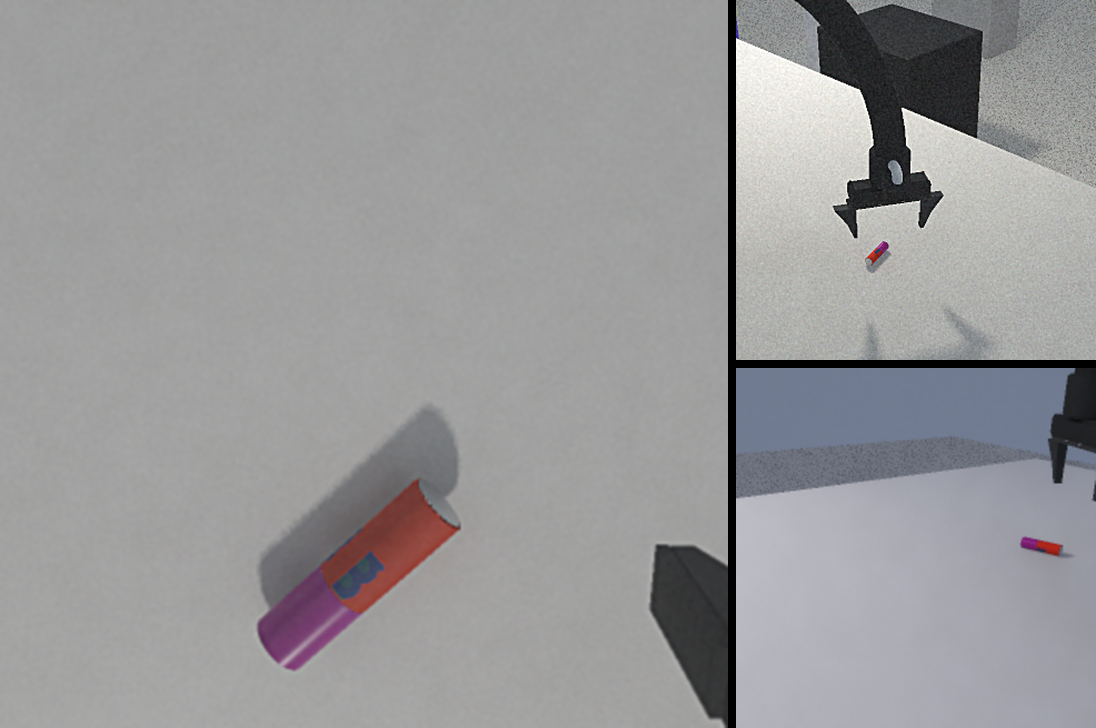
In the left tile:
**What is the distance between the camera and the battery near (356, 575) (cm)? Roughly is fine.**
19

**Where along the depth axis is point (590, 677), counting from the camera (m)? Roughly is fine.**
0.21

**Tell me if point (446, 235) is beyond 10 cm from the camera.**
yes

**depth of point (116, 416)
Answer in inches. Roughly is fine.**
7

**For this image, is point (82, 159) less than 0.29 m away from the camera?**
yes

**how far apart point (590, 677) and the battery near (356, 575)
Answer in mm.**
69

